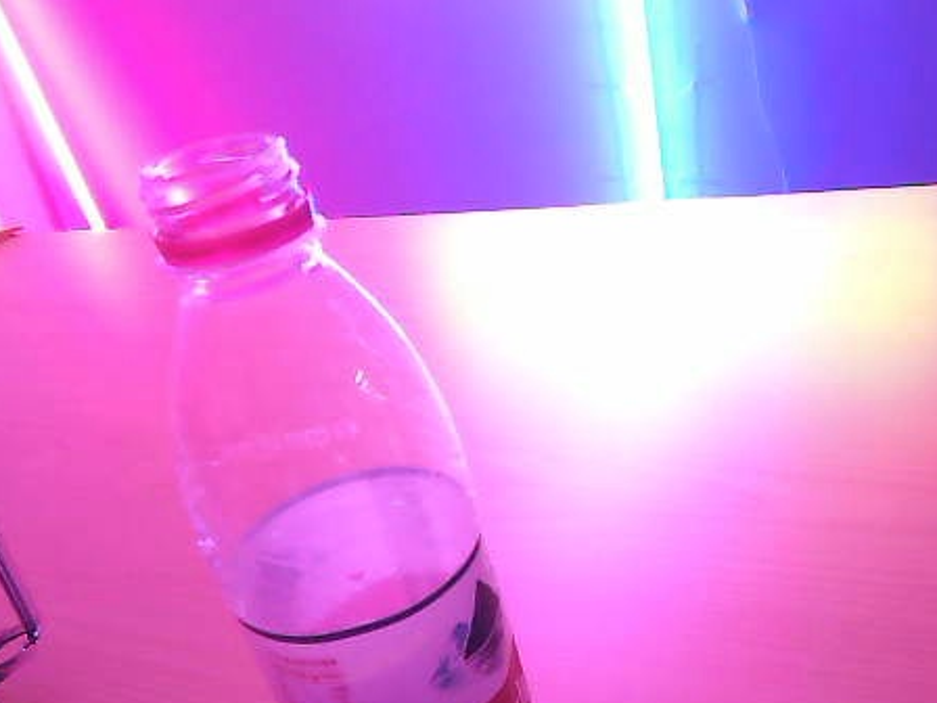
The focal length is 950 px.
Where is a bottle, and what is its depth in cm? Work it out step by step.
Location: (325, 486)
Edges: (216, 572), (470, 487)
Size in pixels = √((470 − 216)² + (572 − 487)²) = 268 px
Physical size ≈ 6.1 cm
Depth = focal length × physical size / size in pixels = 950 × 6.1 / 268 = 21.6 cm
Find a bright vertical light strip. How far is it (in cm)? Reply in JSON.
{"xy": [1, 30], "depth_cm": 244.8}
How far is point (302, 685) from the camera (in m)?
0.225
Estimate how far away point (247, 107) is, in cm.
230.8
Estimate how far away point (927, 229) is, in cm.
64.8
